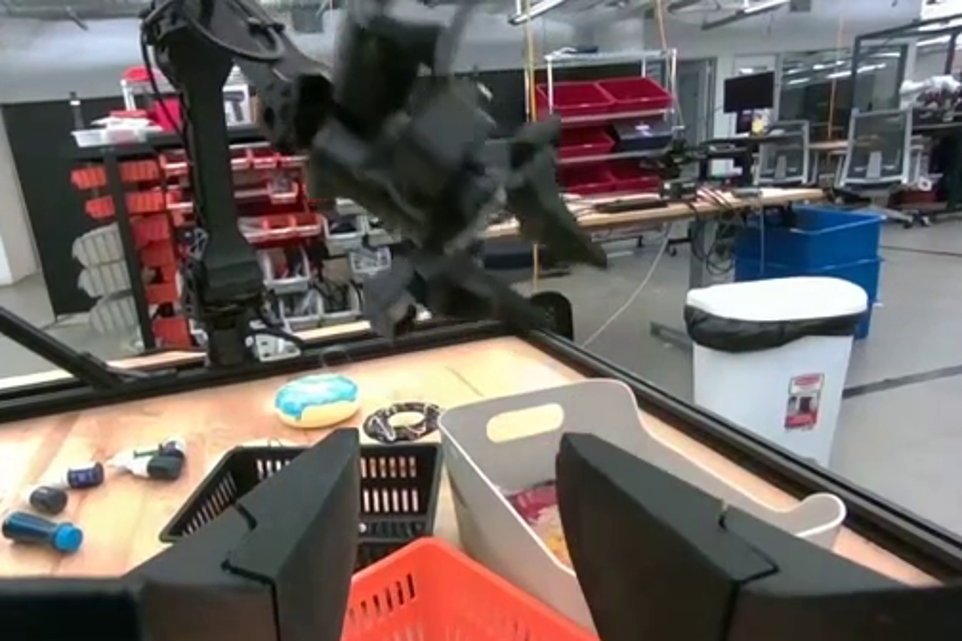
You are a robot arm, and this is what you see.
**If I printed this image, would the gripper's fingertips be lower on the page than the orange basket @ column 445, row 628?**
No.

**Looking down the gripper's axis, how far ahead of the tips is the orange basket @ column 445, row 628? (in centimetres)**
Roughly 13 centimetres.

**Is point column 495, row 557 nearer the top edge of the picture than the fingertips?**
No.

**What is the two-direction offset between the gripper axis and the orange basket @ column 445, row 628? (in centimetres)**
Right by 1 centimetre / down by 17 centimetres.

